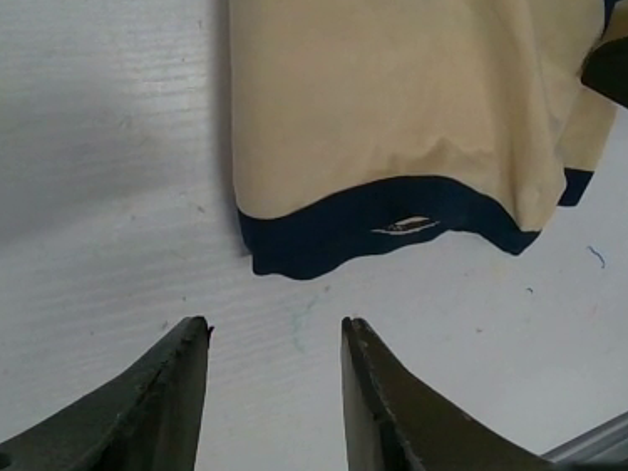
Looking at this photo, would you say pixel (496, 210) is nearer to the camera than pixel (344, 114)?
Nope.
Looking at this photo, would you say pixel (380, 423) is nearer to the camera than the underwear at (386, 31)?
Yep.
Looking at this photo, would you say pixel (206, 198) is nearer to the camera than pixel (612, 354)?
Yep.
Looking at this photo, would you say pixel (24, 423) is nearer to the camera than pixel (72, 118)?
Nope.
